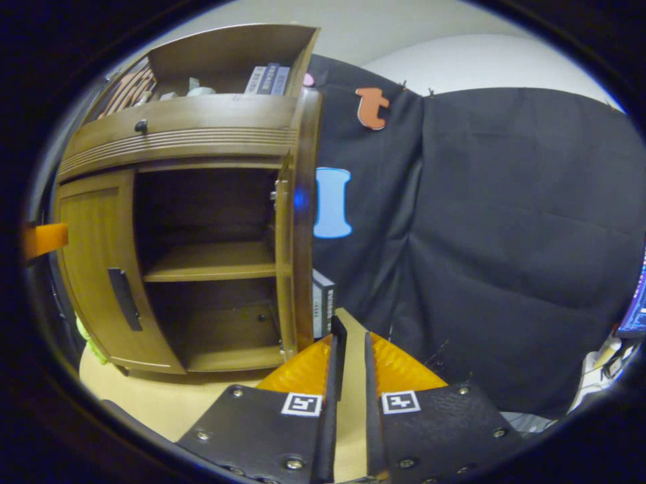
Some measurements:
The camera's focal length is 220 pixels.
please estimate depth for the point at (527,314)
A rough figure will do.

roughly 43 cm

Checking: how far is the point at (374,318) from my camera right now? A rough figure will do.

roughly 94 cm

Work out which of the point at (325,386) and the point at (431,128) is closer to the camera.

the point at (325,386)

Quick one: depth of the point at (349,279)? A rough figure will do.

roughly 86 cm

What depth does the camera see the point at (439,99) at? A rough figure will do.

roughly 75 cm

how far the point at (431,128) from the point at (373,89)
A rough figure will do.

roughly 37 cm

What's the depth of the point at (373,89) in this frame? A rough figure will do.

roughly 80 cm

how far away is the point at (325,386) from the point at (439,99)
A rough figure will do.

roughly 125 cm

